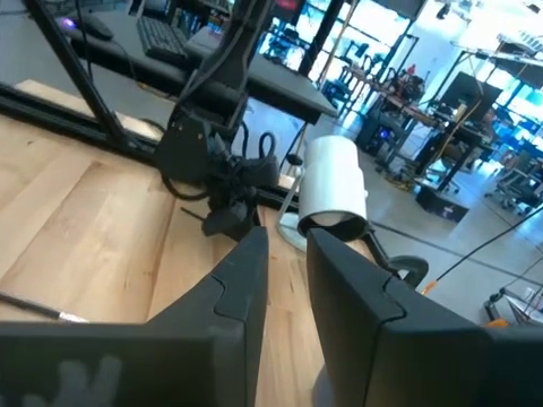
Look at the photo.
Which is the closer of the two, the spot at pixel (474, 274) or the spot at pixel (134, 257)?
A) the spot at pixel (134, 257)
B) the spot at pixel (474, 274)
A
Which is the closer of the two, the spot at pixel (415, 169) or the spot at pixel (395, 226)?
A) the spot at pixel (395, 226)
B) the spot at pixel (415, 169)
A
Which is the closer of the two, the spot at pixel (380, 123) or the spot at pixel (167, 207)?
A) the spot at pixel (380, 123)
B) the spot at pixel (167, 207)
B
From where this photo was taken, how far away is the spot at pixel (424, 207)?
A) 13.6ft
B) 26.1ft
A
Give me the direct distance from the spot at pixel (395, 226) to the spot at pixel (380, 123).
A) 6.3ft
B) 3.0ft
A
